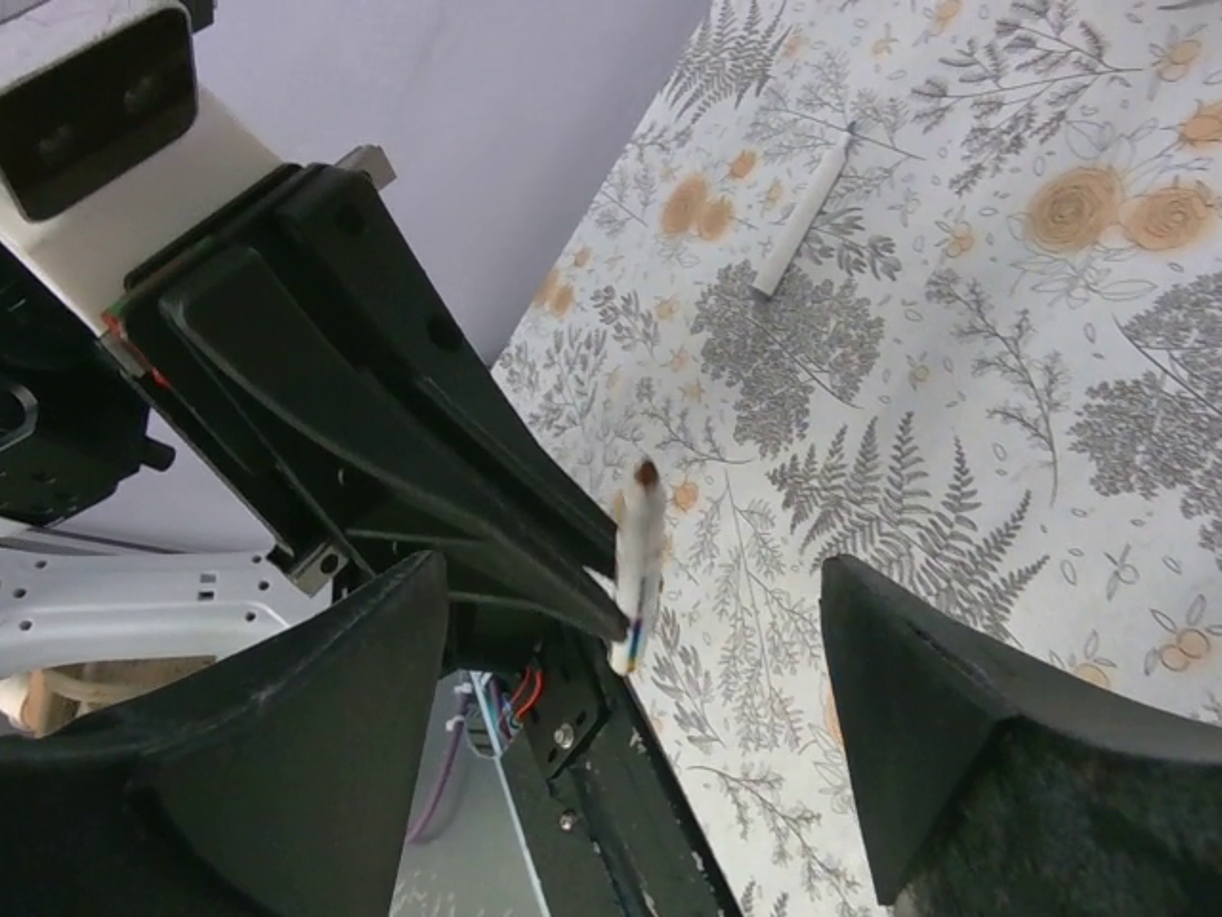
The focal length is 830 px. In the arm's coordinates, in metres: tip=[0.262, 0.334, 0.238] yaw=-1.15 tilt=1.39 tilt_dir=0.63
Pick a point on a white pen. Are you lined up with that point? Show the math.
White pen: pixel (638, 553)
Spot straight below the gripper: (1139, 694)
Gap right in the image ≈ -0.017 m
Gap up in the image ≈ 0.010 m
Image right, in the arm's axes = (cos(yaw), sin(yaw)) = (cos(-1.15), sin(-1.15)) = (0.408, -0.913)
Image up, in the arm's axes = (-sin(yaw), cos(yaw)) = (0.913, 0.408)
Move = gap right × image right + gap up × image up = -0.017 × (0.408, -0.913) + 0.010 × (0.913, 0.408) = (0.002, 0.020) m
New position = tip + move = (0.262, 0.334) + (0.002, 0.020) = (0.264, 0.354) m
Distance to move = √(0.002² + 0.020²) = 0.02010 m
Lined up (within 0.02 m)? 0.02010 ≥ 0.02, so no
